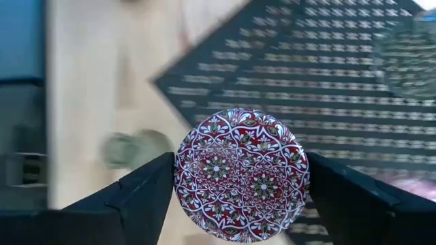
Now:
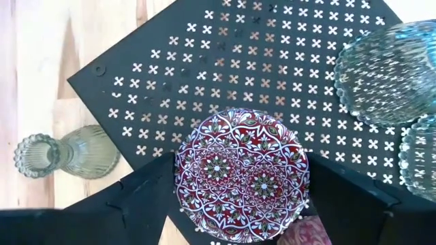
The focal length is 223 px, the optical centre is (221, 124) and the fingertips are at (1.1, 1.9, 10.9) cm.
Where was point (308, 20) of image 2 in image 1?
[343, 19]
